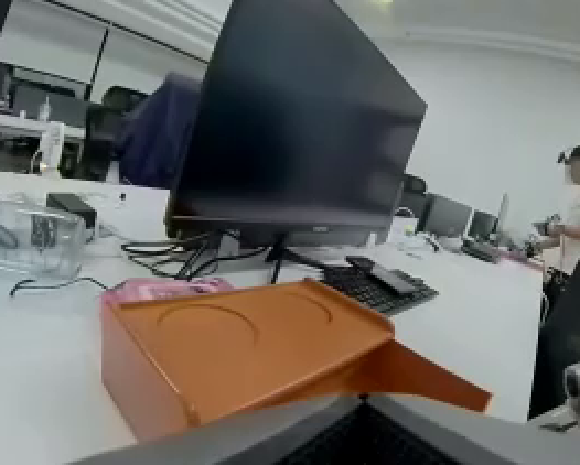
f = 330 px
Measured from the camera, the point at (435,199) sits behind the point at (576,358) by 91.8 centimetres.
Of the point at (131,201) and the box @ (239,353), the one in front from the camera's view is the box @ (239,353).
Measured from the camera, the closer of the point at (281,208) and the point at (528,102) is the point at (281,208).
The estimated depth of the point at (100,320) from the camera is 36.9 centimetres.
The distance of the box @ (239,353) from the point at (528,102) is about 378.9 centimetres.
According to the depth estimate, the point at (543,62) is 257.9 centimetres from the camera.
